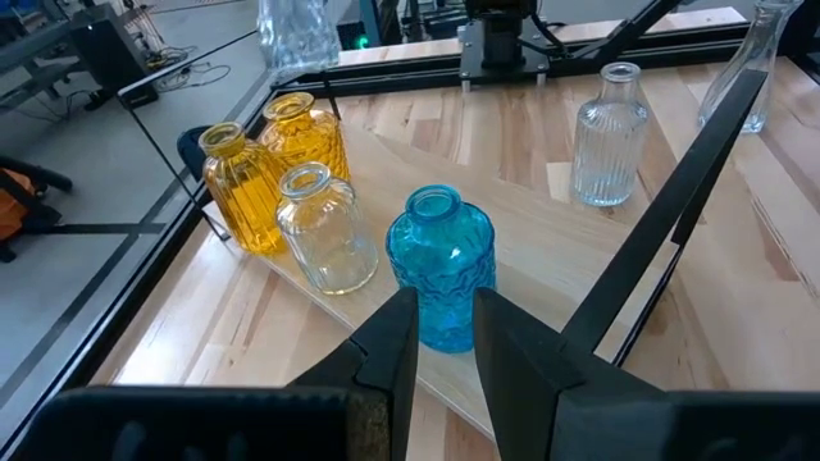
(1) What forward distance along the approach axis separates the fingertips from the teal vase near column 441, row 266 in meters?
Solution: 0.107
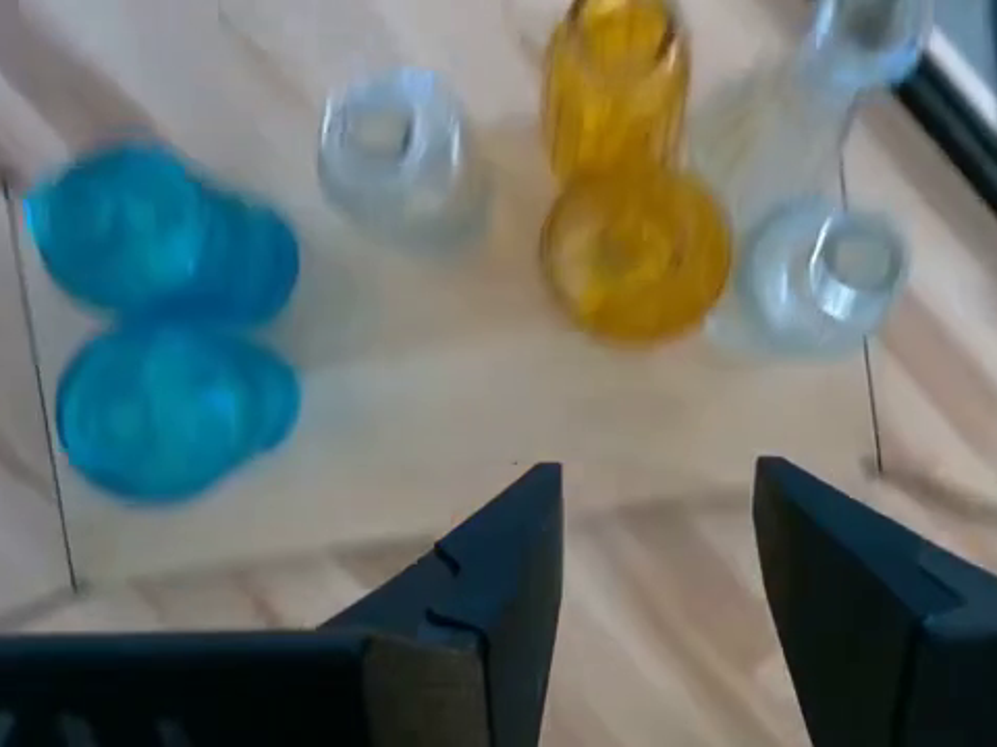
(2) What forward distance along the approach axis separates the fingertips from the round yellow vase near column 634, row 254 in meters?
Solution: 0.138
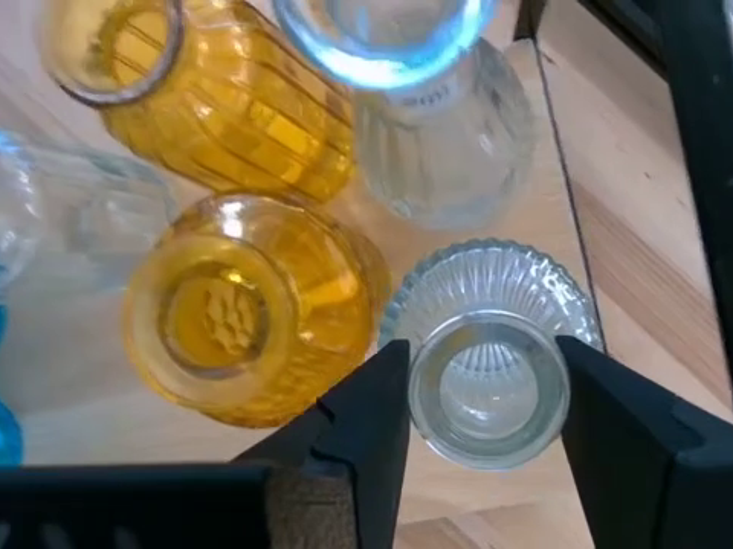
(3) What forward distance along the approach axis separates the fingertips from the amber vase near column 235, row 319 in meters?
Solution: 0.018
